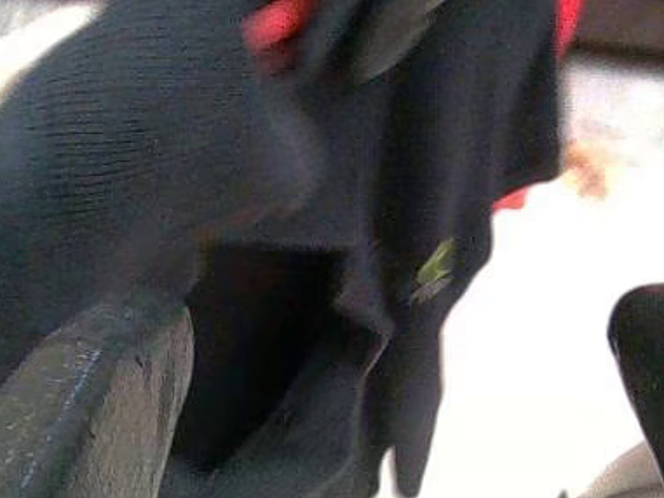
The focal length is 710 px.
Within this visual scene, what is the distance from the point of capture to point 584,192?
3.633ft

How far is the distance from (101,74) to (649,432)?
0.091 m

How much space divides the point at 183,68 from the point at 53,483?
6.5 centimetres

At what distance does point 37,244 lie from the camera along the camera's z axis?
0.101 metres

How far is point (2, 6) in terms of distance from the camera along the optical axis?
1.204m

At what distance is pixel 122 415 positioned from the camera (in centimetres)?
7.2

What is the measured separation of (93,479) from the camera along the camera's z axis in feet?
0.214

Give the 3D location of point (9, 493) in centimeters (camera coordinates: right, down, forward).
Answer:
(-2.6, 2.0, 5.8)

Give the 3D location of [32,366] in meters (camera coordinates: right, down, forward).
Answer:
(-0.030, 0.012, 0.072)

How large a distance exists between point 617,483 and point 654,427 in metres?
0.360

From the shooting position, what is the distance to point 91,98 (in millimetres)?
102

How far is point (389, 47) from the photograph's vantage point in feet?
0.477

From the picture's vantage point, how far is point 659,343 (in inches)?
3.43

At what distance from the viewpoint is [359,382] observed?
0.232 meters

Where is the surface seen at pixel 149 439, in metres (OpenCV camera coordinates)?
(-0.021, 0.022, 0.081)
